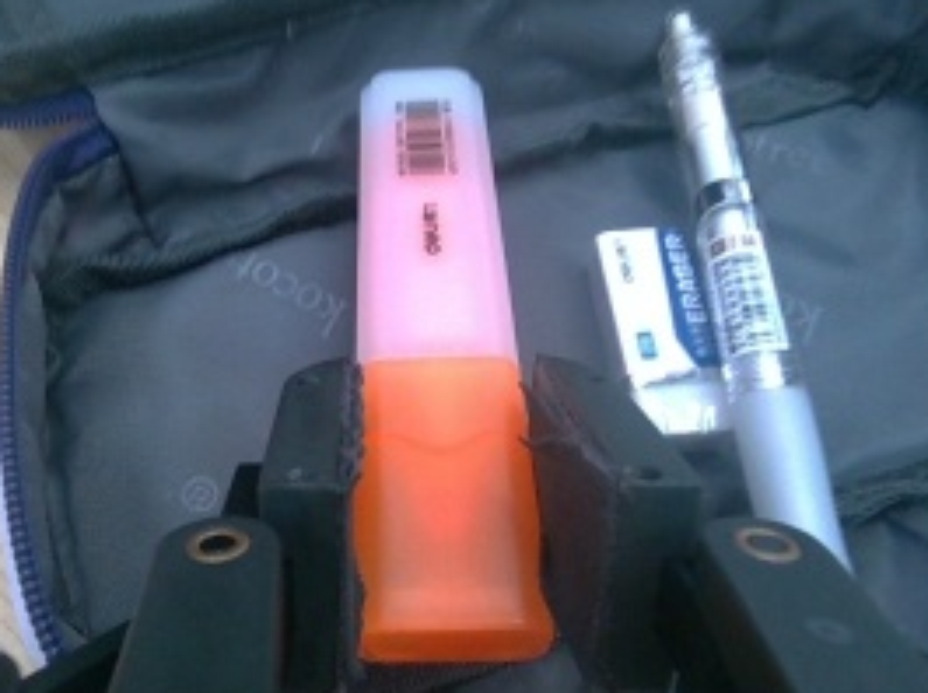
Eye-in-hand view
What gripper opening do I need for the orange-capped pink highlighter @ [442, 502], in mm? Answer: 20 mm
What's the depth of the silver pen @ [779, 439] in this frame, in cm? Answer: 11.8 cm
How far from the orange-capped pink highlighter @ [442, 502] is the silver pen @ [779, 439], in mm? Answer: 61 mm
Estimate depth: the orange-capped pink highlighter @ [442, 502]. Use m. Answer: 0.092 m
